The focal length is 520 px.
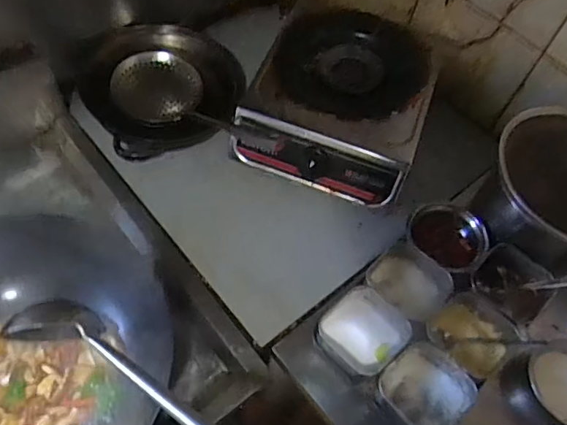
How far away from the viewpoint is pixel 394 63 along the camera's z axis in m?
0.94

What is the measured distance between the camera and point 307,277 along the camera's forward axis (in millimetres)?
830

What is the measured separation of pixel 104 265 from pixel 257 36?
0.66m

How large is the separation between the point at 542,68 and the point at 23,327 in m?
0.91

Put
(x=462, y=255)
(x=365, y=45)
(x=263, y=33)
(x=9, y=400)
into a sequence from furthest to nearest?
(x=263, y=33) → (x=365, y=45) → (x=462, y=255) → (x=9, y=400)

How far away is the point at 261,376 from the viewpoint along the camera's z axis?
732mm

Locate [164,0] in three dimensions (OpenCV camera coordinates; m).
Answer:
(-0.243, -0.431, 1.052)

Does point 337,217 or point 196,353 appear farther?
point 337,217

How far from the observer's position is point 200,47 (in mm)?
1015

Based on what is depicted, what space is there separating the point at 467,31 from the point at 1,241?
872 millimetres

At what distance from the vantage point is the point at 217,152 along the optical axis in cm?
93.0

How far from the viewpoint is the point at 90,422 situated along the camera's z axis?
2.184 feet

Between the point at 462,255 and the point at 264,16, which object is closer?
the point at 462,255

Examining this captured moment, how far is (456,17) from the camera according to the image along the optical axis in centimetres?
100.2

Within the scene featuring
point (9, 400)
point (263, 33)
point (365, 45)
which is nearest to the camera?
point (9, 400)

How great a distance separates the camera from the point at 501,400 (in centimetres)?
74.6

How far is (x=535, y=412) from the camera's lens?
741 millimetres

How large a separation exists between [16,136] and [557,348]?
0.94 m

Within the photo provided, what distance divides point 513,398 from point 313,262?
13.68 inches

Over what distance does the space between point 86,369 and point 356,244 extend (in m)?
0.45

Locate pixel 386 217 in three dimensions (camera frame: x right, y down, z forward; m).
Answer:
(0.177, 0.008, 0.902)

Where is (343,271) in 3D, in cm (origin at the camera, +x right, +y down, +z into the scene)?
(9.3, 9.2, 82.4)
